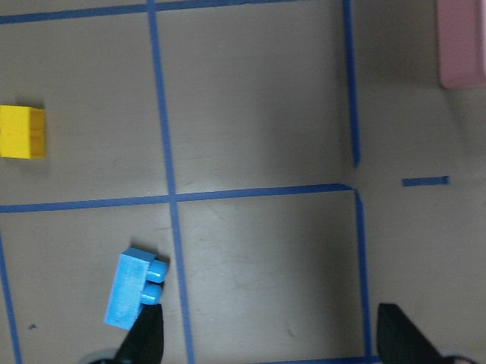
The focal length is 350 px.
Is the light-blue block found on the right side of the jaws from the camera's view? no
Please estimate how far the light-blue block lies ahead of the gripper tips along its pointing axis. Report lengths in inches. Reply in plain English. The forward distance from the fingertips along the gripper's axis to the light-blue block is 10.5 inches.
